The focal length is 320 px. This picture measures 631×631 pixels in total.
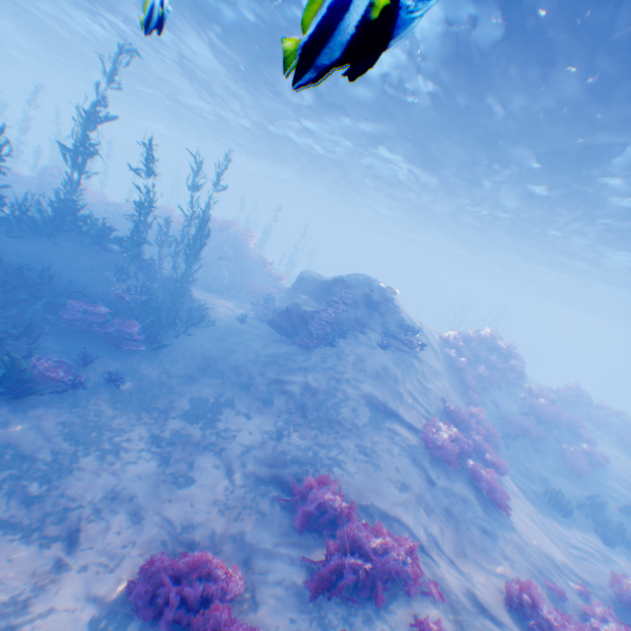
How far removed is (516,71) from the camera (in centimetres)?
1033

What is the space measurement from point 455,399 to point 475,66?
42.5 ft

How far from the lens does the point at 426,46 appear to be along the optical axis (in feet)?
35.6

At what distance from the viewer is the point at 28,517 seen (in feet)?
19.4

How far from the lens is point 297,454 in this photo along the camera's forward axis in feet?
28.2

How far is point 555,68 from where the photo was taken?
962 centimetres

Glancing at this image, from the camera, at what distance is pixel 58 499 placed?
6.35 m

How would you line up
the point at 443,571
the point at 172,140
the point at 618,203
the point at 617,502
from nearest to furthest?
1. the point at 443,571
2. the point at 617,502
3. the point at 618,203
4. the point at 172,140

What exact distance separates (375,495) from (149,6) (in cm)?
969

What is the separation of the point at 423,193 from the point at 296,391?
2244 centimetres

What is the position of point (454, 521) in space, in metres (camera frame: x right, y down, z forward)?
(3.53, 5.23, 8.03)

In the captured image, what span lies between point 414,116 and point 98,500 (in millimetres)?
18716

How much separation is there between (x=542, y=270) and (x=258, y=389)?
38.2 meters

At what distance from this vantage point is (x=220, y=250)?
2256 centimetres

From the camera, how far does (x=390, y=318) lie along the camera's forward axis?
14.5 m

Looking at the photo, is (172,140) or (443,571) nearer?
(443,571)

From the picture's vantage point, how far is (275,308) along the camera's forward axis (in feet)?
50.6

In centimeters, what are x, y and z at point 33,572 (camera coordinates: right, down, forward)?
(-461, 419, 515)

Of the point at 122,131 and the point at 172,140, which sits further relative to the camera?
the point at 122,131

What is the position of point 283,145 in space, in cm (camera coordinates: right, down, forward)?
(-295, -1564, 2902)

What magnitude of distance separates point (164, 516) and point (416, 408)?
8.58 meters

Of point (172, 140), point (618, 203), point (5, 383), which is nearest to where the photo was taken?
point (5, 383)

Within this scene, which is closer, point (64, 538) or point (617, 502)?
point (64, 538)
